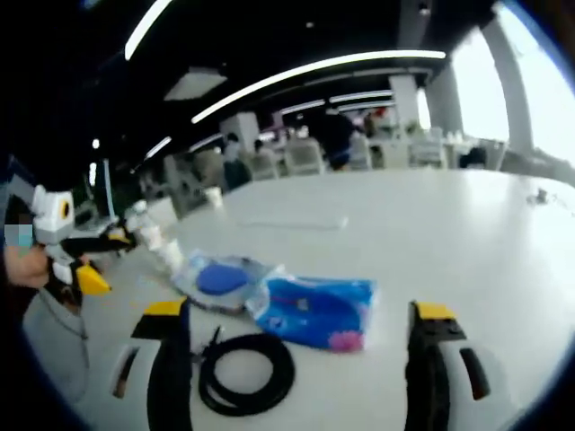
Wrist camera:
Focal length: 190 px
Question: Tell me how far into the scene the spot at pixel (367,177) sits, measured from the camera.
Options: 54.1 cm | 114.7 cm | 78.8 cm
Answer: 78.8 cm

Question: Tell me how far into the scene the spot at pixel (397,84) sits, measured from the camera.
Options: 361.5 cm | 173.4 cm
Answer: 361.5 cm

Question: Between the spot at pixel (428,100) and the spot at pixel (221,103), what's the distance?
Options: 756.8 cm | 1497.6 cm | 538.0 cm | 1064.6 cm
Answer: 538.0 cm

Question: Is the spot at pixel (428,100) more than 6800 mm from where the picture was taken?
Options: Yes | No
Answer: No

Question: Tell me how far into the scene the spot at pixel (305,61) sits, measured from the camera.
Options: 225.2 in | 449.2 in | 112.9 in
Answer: 112.9 in

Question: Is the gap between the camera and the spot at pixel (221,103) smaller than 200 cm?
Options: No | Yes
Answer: No

